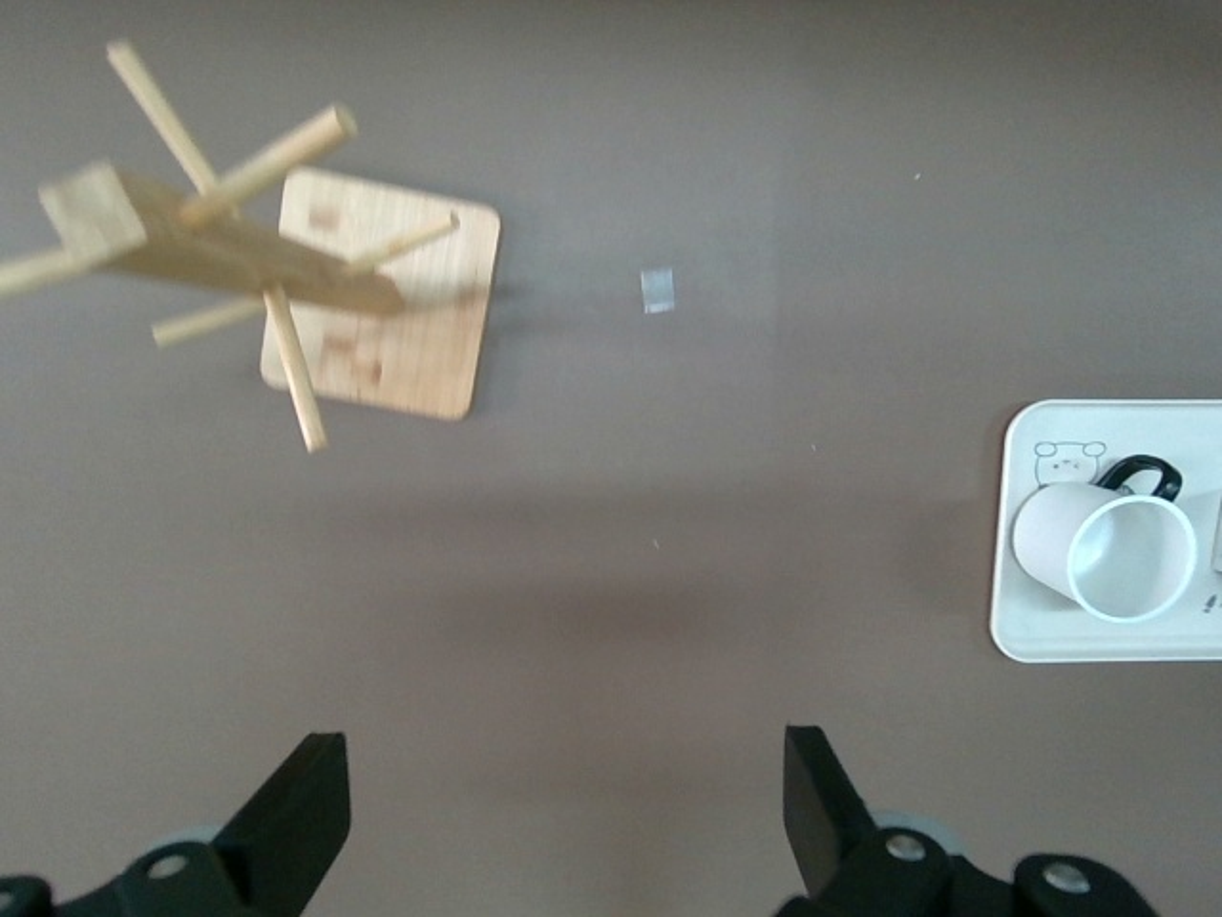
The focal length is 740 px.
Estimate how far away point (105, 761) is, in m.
0.610
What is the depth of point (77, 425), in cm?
57.1
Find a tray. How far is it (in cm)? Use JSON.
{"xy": [1058, 440], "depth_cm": 59.4}
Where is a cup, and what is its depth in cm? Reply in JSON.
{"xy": [1117, 553], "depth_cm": 60.9}
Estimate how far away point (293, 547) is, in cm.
58.9
